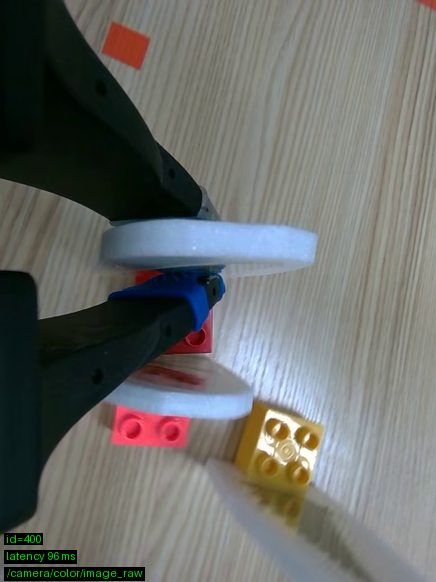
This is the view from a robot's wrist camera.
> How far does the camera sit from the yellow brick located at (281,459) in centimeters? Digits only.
16.5
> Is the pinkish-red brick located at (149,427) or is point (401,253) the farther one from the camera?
point (401,253)
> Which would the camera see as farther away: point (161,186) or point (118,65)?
point (118,65)
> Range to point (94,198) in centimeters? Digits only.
9.6
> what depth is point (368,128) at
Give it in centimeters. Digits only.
21.1
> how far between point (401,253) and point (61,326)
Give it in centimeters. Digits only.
19.8
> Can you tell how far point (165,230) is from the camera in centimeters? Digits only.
8.4
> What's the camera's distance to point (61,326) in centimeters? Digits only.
8.2
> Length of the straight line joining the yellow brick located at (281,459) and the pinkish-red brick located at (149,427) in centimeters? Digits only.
6.3
